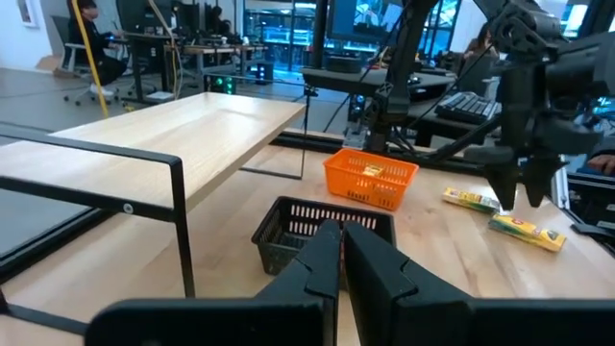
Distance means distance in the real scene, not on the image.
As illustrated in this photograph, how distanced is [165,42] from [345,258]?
12.271 feet

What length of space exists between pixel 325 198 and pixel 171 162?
1.278 ft

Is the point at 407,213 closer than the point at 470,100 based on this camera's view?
Yes

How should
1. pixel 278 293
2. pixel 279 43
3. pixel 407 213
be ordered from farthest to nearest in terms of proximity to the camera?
pixel 279 43 → pixel 407 213 → pixel 278 293

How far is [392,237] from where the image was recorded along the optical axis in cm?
36.3

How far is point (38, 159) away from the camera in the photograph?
25.8 cm

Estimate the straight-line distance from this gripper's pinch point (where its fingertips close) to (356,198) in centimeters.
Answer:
45.6

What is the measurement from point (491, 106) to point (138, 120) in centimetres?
107.3

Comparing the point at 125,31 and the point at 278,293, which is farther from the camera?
the point at 125,31

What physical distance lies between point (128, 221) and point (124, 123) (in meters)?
0.15

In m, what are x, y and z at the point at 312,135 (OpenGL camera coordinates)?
(0.008, 0.109, -0.844)

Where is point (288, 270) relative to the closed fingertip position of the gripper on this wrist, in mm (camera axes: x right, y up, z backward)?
(-15, -2, 40)

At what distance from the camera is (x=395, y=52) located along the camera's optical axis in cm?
65.7

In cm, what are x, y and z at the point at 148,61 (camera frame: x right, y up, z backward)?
(-174.7, 124.7, -334.1)

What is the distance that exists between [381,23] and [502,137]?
38.09 inches

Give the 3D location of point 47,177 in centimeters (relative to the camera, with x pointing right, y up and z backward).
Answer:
(-19.8, -0.1, -23.2)

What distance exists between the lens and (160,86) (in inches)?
137.90

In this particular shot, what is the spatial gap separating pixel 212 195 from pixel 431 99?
96.8 cm

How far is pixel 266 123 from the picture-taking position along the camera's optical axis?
42.7cm

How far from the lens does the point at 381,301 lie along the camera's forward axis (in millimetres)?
67

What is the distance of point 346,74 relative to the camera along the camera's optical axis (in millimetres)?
1193

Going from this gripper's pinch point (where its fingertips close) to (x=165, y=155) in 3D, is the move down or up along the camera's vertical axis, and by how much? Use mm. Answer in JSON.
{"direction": "up", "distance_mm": 33}

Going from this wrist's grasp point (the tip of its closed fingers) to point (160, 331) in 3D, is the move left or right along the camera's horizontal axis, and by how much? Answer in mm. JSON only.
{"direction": "left", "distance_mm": 28}

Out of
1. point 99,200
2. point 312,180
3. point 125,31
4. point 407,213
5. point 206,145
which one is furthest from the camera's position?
point 125,31

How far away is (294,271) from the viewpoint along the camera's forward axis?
0.07 m

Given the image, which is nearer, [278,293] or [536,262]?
[278,293]

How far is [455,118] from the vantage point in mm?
943
